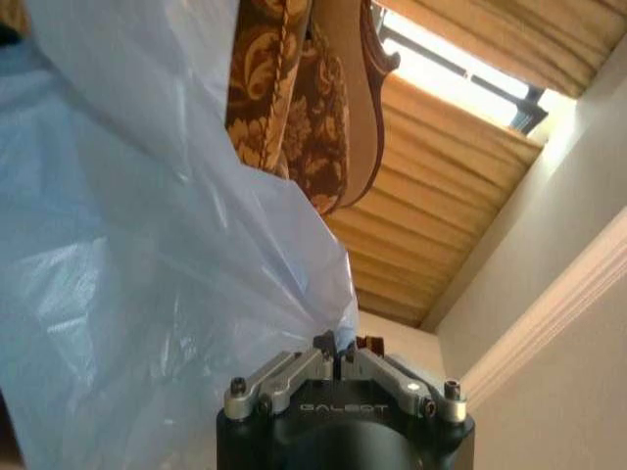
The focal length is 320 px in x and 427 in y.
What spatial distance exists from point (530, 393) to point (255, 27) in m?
2.453

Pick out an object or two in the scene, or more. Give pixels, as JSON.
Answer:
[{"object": "garbage bag", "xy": [148, 294]}]

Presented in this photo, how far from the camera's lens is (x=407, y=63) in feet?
7.450

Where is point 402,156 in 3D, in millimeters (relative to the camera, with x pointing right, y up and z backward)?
(674, 499, -2538)

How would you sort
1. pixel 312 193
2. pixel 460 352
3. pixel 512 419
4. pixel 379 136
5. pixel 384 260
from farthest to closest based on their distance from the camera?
1. pixel 384 260
2. pixel 460 352
3. pixel 512 419
4. pixel 379 136
5. pixel 312 193

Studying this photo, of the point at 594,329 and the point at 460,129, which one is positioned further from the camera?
the point at 460,129

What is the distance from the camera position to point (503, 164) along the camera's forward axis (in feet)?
8.228

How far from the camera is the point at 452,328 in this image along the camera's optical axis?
9.648 ft

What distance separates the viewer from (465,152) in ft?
8.132

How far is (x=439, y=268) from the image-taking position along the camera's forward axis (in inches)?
121.84

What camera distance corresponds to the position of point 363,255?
3.094 metres

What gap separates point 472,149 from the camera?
2.462 metres

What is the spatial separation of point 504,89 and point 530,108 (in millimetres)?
263

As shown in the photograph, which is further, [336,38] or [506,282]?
[506,282]

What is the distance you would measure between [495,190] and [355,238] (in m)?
1.219

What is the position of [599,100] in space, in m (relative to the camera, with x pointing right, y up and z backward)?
(1.802, 0.669, -2.024)

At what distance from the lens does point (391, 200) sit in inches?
108.21

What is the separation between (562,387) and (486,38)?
1.714m
